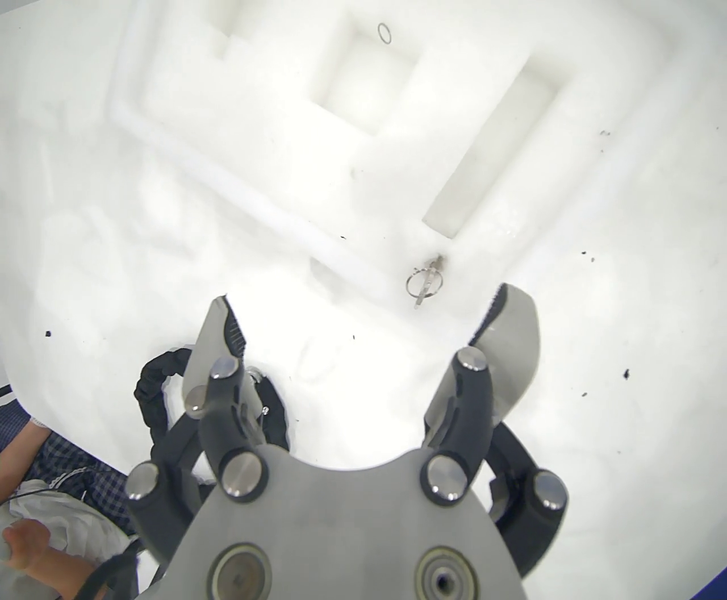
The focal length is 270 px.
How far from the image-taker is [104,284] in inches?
11.17

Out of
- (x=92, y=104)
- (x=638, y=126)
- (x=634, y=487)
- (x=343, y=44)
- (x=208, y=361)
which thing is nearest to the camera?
(x=208, y=361)

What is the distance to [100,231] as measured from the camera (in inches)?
10.45

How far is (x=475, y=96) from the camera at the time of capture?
5.37 inches

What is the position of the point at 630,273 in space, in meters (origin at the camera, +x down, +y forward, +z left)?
(-0.011, 0.163, -0.180)

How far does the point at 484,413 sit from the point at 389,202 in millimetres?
123

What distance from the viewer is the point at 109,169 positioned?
0.797 ft

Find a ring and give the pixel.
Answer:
(426, 281)

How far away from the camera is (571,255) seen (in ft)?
0.558

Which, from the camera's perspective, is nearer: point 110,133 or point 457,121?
point 457,121

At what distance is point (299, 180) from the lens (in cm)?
16.6

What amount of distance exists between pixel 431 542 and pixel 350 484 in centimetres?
1.8

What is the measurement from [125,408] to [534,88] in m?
0.507

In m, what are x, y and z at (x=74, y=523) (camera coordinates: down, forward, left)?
(0.493, 0.499, 0.591)

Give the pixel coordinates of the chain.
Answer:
(154,387)

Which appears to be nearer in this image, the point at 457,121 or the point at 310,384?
the point at 457,121

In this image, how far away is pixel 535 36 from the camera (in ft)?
0.398

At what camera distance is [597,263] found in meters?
0.167

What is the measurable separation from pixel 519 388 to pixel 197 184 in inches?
10.32
